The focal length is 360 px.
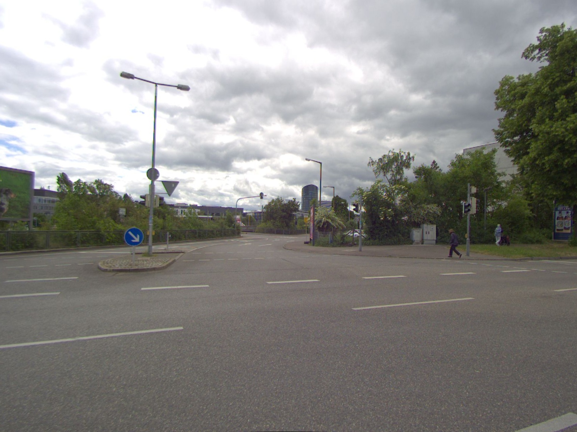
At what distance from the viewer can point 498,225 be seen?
97.5ft

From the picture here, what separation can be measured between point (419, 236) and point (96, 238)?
23.4 meters

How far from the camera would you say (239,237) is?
43.8 metres

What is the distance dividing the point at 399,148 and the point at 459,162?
9.60 meters

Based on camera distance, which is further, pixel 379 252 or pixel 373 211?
pixel 373 211

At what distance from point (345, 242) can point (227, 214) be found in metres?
30.7

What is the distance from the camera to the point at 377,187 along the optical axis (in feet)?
81.2

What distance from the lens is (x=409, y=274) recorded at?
1093 centimetres

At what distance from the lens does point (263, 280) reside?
9.28m

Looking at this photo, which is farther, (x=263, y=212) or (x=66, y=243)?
(x=263, y=212)

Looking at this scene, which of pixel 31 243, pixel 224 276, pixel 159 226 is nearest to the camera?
pixel 224 276

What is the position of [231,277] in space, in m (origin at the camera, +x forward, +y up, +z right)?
(9.58, -1.60, -1.53)

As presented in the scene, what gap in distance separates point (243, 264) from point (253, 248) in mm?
9851

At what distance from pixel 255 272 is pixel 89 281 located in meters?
4.36

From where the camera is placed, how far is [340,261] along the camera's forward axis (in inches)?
577

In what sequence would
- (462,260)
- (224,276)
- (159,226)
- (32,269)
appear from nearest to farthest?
(224,276)
(32,269)
(462,260)
(159,226)

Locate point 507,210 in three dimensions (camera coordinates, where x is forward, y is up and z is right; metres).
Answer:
(32.27, 0.53, 19.93)

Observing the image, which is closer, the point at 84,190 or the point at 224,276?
the point at 224,276

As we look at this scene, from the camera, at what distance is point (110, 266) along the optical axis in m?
11.0

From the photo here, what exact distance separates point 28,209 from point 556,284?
83.1 feet

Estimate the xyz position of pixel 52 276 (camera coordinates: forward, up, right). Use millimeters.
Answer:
(9595, -1571, -6368)

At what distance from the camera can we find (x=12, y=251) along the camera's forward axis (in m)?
19.0

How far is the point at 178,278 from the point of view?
9.37 m
